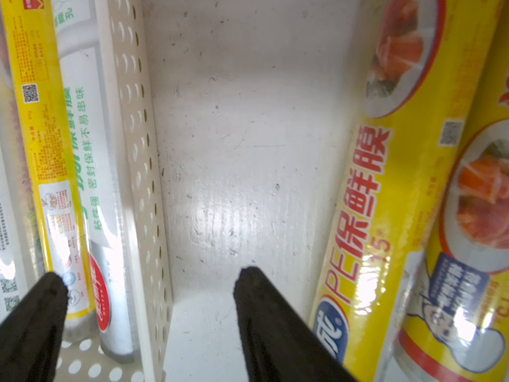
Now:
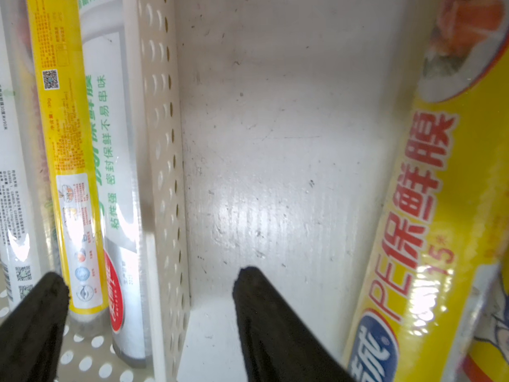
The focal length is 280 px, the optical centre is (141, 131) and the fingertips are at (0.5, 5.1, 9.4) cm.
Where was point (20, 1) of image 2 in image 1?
out of view
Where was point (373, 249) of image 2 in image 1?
[329, 243]
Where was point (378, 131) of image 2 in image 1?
[331, 141]
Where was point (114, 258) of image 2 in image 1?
[99, 258]
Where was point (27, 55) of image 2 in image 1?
[5, 71]
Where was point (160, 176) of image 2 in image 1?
[138, 176]
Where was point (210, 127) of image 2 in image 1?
[188, 136]
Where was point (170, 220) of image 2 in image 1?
[150, 218]
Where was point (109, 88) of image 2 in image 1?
[87, 99]
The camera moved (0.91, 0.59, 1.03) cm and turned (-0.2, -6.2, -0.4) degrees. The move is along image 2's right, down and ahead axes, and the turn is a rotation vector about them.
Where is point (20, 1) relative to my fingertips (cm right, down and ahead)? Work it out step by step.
Match in image 1: out of view, so can't triangulate
Depth ≈ 17.0 cm
Right of the camera ≈ -7.4 cm
Down from the camera ≈ -7.4 cm
From the fingertips = (right, down, depth) - fingertips = (-7.4, -7.4, 17.0) - (0.5, 5.1, 9.4) = (-7.9, -12.5, 7.6) cm
Between the fingers? no
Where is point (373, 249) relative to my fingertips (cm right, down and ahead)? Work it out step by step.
Match in image 1: (329, 243)
Lens distortion: small
Without the rotation = (329, 243) rotated by (0.2, 6.2, 0.4) degrees = (375, 253)
Shift in y = 253 - 249 = 4 px, too small to triangulate
Depth ≈ 14.5 cm
Right of the camera ≈ 12.0 cm
Down from the camera ≈ 5.7 cm
From the fingertips = (right, down, depth) - fingertips = (12.0, 5.7, 14.5) - (0.5, 5.1, 9.4) = (11.5, 0.6, 5.1) cm
Between the fingers? no
